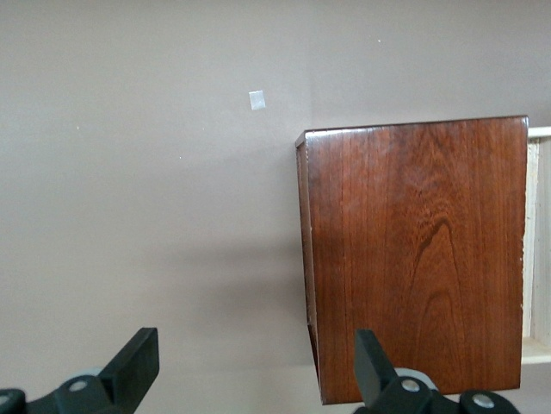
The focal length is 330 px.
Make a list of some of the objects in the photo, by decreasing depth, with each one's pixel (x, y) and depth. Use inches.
1. small white square: [256, 99]; 22.3 in
2. brown wooden box: [412, 234]; 15.4 in

